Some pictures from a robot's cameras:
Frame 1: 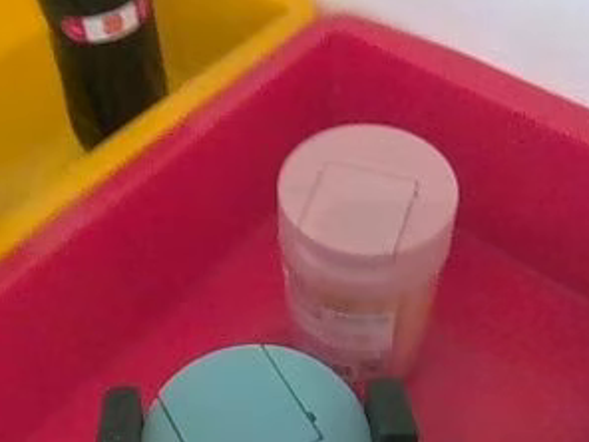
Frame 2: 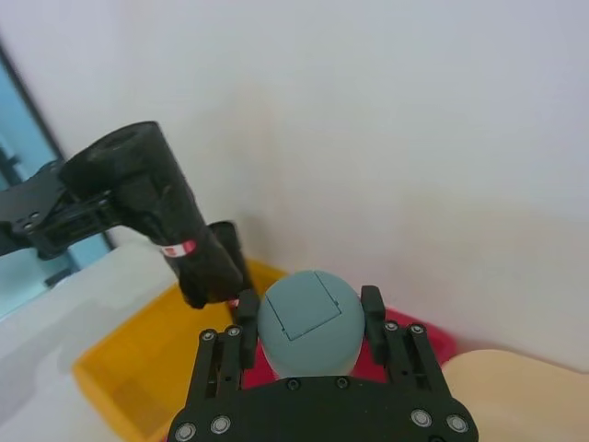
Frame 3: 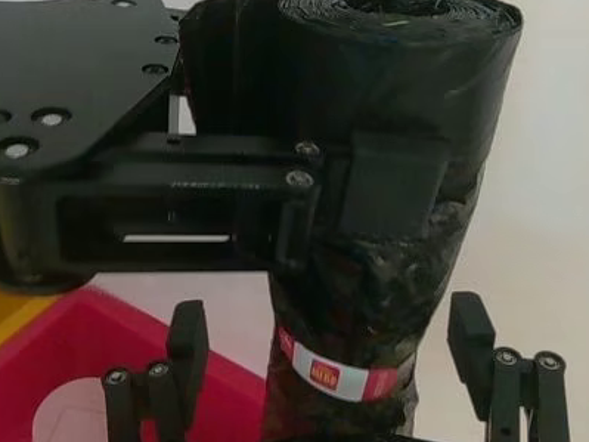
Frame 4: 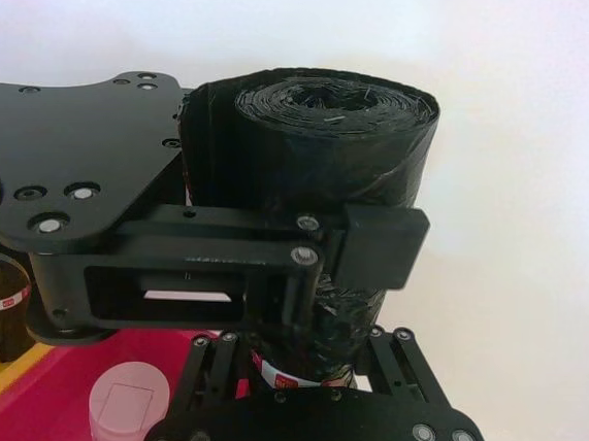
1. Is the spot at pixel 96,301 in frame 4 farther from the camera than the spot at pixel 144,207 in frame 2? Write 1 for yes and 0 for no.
0
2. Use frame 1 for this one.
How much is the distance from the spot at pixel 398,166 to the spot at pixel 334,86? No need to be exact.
9cm
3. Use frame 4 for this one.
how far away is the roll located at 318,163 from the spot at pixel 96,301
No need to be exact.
5cm
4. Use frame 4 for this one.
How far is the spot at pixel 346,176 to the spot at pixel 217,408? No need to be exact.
7cm
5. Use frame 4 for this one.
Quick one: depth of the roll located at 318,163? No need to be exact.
9cm
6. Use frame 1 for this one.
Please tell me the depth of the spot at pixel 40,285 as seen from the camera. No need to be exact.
22cm
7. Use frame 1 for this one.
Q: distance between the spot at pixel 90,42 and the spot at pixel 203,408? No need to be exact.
18cm
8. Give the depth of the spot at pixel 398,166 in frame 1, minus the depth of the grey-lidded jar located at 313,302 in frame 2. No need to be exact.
7cm
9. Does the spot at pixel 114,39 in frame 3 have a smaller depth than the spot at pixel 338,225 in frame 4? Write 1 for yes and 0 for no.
0
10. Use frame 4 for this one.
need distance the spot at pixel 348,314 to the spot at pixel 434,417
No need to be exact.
3cm
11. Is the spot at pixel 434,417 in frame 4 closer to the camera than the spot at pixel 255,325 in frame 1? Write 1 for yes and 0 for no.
1
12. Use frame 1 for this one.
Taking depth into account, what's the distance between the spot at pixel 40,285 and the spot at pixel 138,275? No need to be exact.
4cm
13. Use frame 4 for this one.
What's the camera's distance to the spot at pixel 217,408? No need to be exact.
11cm
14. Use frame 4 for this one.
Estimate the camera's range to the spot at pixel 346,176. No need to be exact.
9cm
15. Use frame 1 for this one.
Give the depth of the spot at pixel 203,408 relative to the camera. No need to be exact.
15cm
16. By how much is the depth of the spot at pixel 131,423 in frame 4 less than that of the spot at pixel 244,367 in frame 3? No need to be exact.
11cm
